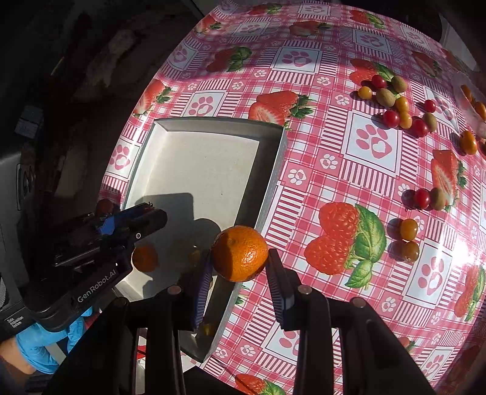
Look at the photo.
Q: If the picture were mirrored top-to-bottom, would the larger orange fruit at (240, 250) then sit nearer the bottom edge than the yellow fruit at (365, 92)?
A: No.
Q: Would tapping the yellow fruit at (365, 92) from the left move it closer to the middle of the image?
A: No.
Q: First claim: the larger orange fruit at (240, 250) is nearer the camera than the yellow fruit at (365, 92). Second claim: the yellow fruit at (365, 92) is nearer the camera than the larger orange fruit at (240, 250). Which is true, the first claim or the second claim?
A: The first claim.
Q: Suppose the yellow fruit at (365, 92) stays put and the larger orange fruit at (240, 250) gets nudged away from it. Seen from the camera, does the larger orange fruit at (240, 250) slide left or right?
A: Left.
